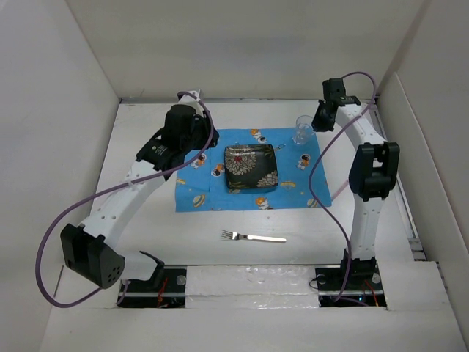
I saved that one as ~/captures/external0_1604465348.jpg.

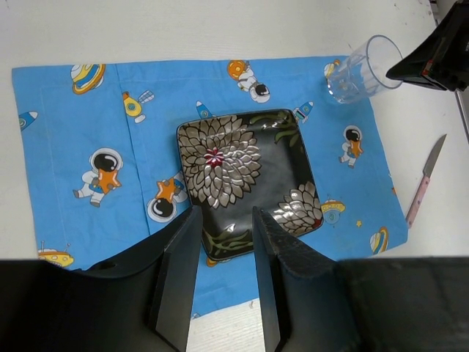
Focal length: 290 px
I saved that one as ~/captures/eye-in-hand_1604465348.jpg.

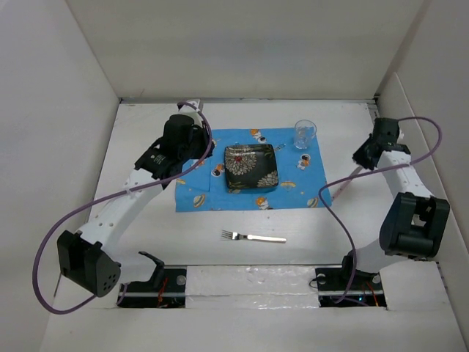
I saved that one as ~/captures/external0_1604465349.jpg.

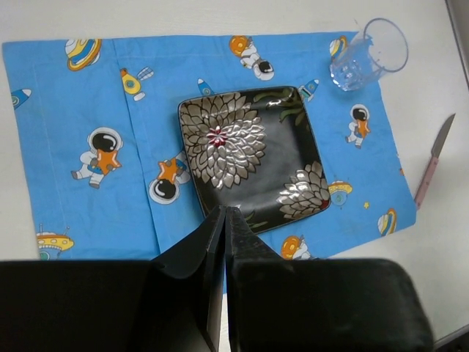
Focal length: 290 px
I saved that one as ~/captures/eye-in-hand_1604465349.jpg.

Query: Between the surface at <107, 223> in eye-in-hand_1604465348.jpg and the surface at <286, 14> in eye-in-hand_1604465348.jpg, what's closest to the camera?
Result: surface at <107, 223> in eye-in-hand_1604465348.jpg
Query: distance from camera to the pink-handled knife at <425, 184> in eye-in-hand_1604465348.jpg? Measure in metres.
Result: 0.550
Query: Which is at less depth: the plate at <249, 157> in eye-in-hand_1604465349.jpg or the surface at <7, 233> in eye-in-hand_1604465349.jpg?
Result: surface at <7, 233> in eye-in-hand_1604465349.jpg
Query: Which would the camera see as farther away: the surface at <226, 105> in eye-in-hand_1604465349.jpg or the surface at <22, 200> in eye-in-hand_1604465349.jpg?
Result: surface at <226, 105> in eye-in-hand_1604465349.jpg
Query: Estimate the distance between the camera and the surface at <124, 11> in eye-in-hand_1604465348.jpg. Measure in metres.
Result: 0.409
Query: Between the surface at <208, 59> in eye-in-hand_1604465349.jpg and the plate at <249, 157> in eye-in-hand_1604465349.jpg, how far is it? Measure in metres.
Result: 0.154
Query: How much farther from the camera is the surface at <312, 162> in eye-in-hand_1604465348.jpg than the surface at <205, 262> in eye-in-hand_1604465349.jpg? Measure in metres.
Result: 0.395
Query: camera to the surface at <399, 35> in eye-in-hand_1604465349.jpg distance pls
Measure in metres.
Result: 0.429
